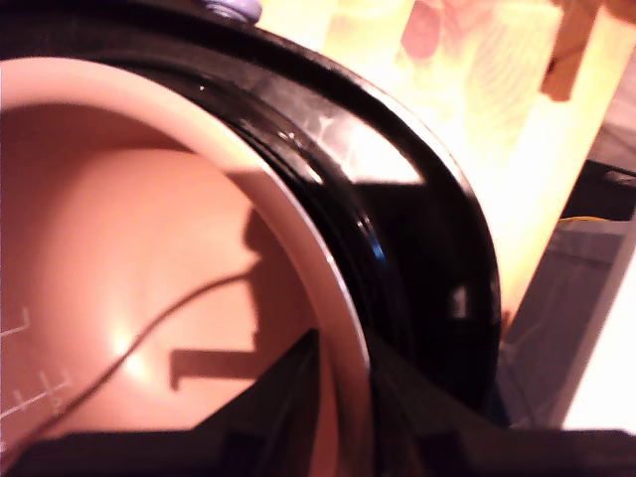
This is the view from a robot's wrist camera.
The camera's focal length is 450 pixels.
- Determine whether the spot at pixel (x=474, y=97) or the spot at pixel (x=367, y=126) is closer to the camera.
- Pretty sure it's the spot at pixel (x=367, y=126).
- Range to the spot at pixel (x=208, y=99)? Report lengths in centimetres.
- Roughly 14.8 cm from the viewpoint.
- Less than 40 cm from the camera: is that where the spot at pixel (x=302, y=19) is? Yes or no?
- yes
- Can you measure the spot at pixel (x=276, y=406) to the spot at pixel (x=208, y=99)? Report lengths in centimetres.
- ~10.3 cm
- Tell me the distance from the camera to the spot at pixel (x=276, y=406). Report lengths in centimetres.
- Looks like 8.7 cm.
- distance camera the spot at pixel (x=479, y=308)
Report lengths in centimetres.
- Roughly 13.9 cm.
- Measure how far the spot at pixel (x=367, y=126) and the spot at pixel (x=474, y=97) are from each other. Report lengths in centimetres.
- They're about 19.7 cm apart.
